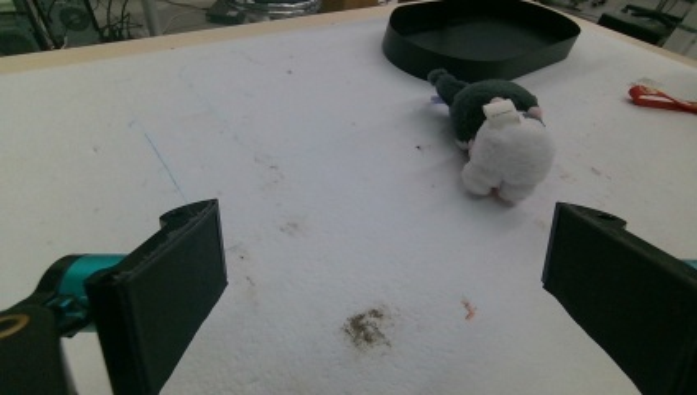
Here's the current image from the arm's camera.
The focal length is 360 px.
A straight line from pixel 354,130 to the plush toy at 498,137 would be 114mm long.
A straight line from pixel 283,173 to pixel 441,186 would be 110mm long.
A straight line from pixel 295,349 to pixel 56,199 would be 163mm long.
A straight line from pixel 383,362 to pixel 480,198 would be 137mm long.
